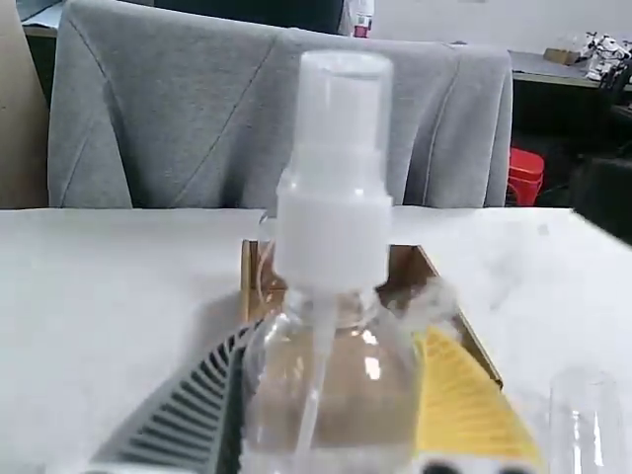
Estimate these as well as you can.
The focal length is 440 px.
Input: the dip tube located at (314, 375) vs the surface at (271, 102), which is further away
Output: the surface at (271, 102)
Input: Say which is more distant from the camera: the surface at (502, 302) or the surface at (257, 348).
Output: the surface at (502, 302)
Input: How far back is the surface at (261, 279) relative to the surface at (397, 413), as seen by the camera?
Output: 10.9 inches
